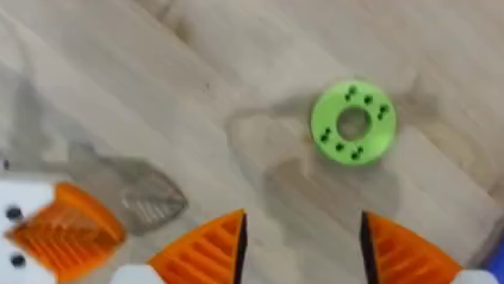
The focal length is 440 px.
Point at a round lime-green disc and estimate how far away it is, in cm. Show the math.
Position in the image: (353, 93)
Edge pixels: (323, 93), (383, 153)
Size in pixels = √((383 - 323)² + (153 - 93)²) = 85 px
Actual size ≈ 8.8 cm
Depth = focal length × actual size / size in pixels = 440 × 8.8 / 85 = 45.6 cm
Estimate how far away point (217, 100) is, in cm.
46.3
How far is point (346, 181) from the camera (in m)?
0.487
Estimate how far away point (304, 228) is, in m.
0.497
